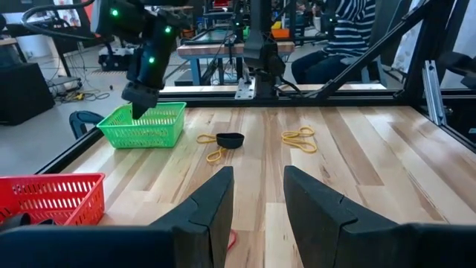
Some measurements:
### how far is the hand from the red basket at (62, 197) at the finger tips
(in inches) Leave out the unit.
13.5

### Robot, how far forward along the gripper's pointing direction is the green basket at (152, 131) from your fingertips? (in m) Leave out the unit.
0.332

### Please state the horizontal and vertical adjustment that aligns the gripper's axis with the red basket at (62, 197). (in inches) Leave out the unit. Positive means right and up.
(-10.1, -5.4)

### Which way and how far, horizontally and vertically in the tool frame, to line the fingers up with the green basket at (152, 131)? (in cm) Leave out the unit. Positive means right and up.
(-17.5, -9.1)

